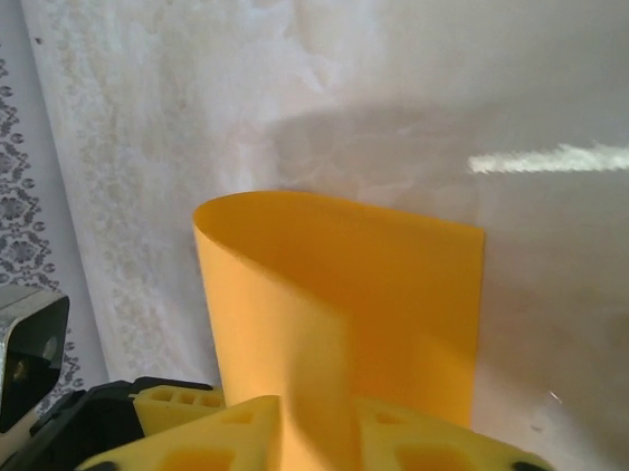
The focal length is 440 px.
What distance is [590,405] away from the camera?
81mm

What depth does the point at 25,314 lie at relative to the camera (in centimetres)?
14.3

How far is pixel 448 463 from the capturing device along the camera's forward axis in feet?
0.226

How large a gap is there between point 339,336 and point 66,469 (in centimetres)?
14.9

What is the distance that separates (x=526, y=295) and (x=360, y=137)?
0.187 ft

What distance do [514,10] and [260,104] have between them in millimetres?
92

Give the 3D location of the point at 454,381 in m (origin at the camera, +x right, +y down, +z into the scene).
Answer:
(0.033, 0.035, 0.103)

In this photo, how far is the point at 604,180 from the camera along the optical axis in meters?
0.073

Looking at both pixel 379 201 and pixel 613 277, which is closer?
pixel 613 277

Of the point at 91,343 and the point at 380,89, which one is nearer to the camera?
the point at 380,89

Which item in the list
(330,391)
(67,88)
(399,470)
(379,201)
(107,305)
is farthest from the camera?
(107,305)

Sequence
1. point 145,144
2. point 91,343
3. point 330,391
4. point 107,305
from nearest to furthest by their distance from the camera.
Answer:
point 330,391 < point 145,144 < point 107,305 < point 91,343

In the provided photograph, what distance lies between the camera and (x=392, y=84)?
0.345 ft

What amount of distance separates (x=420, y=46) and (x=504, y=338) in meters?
0.066

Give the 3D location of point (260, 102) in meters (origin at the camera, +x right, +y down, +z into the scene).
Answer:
(-0.019, -0.046, 0.153)

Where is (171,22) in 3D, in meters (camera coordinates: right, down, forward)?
(-0.065, -0.096, 0.200)

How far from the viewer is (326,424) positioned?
0.091 m

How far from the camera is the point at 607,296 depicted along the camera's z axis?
0.247 feet

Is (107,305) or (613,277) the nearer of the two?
(613,277)

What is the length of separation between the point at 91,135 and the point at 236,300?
0.346 meters

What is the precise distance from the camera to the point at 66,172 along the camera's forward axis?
21.45 inches

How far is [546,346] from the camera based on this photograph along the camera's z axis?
8.6cm

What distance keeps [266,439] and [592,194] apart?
69 mm
